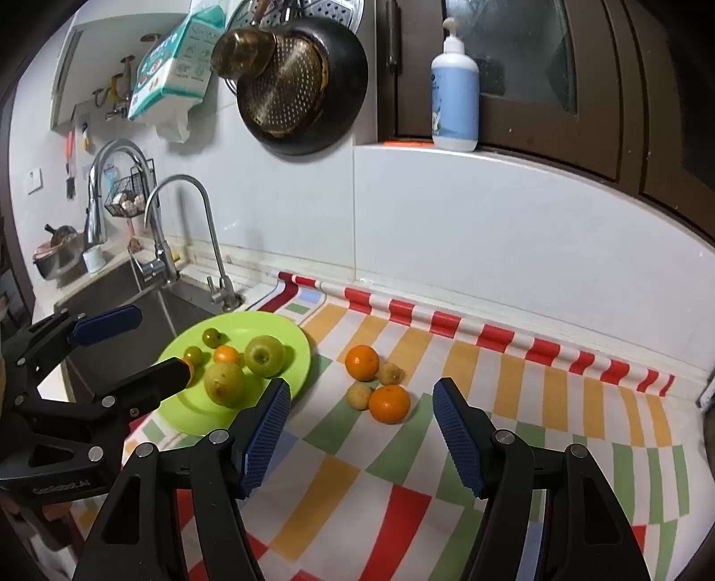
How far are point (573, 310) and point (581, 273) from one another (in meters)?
0.054

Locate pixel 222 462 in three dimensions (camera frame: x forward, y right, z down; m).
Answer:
(0.065, -0.042, 0.046)

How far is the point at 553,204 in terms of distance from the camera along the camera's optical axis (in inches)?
9.75

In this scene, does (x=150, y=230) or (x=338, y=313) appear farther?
(x=150, y=230)

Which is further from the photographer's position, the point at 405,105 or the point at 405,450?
the point at 405,105

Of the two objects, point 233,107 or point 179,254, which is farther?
point 179,254

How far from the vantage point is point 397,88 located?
313 millimetres

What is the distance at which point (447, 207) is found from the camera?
31.5 centimetres

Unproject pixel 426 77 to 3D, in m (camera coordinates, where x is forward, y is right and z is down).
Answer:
(0.283, 0.093, -0.328)

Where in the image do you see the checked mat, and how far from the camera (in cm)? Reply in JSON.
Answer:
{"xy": [513, 402], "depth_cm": 27.8}

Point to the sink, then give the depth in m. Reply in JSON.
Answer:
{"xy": [148, 308], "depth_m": 0.490}

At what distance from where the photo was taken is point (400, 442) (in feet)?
0.818

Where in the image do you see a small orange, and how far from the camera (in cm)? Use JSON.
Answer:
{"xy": [225, 354], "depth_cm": 30.9}

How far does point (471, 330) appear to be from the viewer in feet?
1.161

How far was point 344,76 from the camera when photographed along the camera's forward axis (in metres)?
0.246

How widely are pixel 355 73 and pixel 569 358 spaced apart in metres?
0.466

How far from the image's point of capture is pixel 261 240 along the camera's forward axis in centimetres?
49.7

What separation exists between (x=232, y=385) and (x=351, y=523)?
17.8 centimetres

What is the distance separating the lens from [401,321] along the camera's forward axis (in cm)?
41.0

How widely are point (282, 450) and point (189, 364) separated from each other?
0.542 ft
